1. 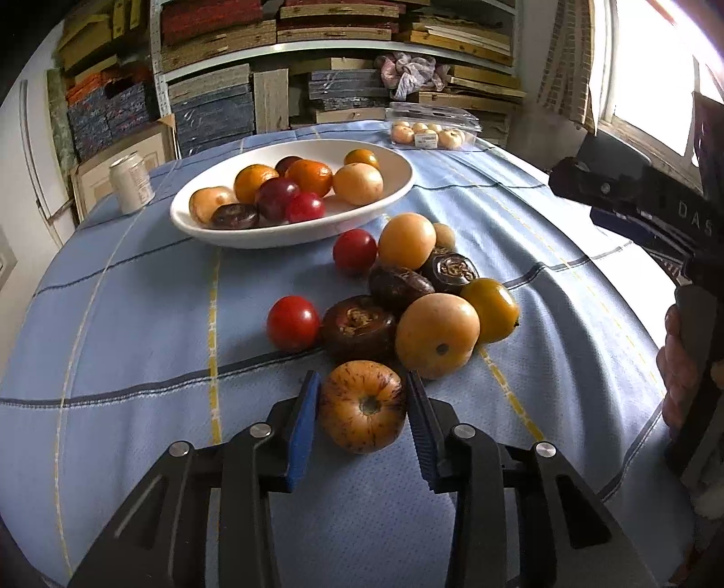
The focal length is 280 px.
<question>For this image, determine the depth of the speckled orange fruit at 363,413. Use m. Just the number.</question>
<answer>0.103</answer>
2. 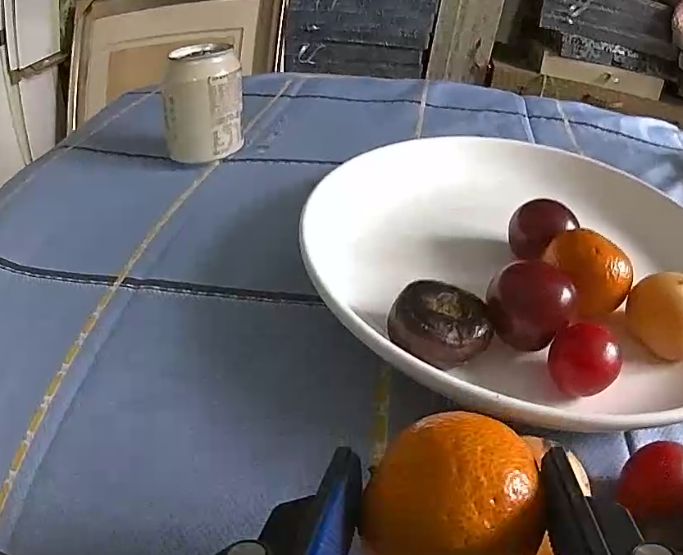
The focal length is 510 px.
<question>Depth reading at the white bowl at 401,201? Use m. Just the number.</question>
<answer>0.312</answer>
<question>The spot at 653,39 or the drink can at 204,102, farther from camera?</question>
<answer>spot at 653,39</answer>
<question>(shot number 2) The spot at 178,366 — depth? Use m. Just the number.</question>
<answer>0.223</answer>
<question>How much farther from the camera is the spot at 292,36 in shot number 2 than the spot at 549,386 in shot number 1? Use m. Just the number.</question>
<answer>1.126</answer>
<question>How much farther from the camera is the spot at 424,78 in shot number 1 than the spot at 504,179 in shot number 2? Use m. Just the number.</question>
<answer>0.647</answer>
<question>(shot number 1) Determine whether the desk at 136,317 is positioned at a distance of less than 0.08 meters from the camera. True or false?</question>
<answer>False</answer>
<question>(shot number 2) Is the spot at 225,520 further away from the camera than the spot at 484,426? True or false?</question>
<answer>True</answer>
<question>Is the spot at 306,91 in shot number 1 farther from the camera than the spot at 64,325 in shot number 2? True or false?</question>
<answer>True</answer>
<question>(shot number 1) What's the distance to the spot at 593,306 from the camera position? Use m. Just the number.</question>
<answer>0.182</answer>
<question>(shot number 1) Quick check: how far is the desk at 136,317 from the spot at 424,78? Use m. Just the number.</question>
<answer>1.468</answer>
